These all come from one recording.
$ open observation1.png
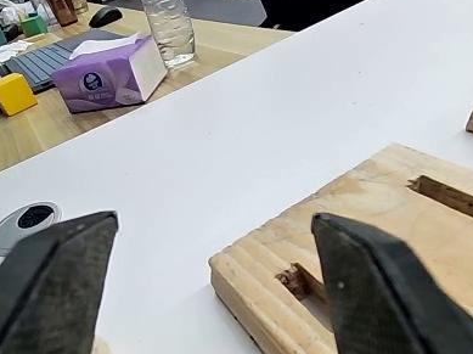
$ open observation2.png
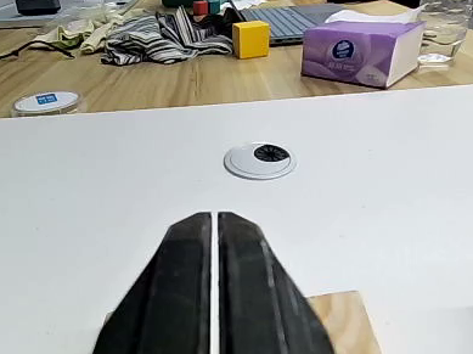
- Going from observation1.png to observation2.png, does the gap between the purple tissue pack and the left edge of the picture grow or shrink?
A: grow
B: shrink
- A
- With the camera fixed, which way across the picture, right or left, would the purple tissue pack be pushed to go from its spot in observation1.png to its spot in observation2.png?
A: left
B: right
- B
